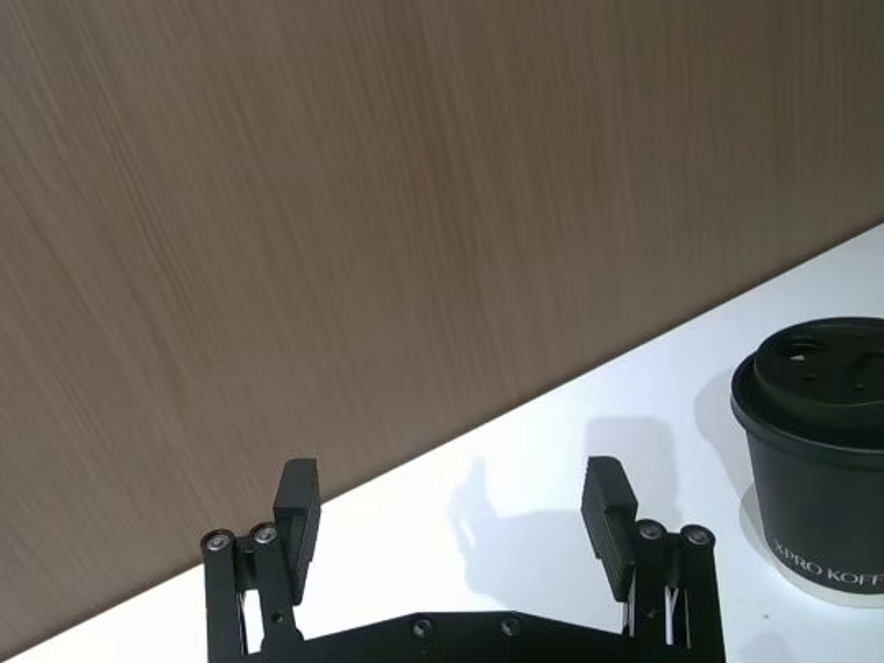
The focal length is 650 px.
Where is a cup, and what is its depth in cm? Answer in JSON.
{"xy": [850, 445], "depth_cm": 22.7}
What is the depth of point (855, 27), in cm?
50.3
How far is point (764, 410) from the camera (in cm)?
25.3
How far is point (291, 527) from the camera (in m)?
0.160
